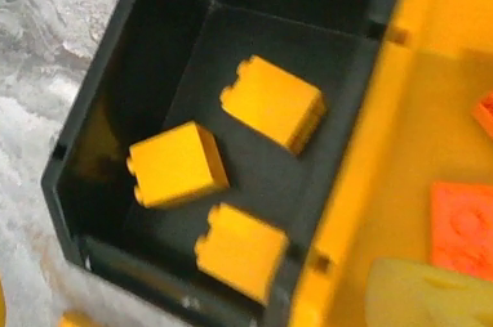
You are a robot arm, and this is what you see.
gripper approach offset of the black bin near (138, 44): 16.8 centimeters.
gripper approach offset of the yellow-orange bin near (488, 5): 11.7 centimeters.
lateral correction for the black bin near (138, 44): Left by 2.0 centimeters.
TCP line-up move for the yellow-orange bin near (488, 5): Right by 11.7 centimeters, up by 2.2 centimeters.
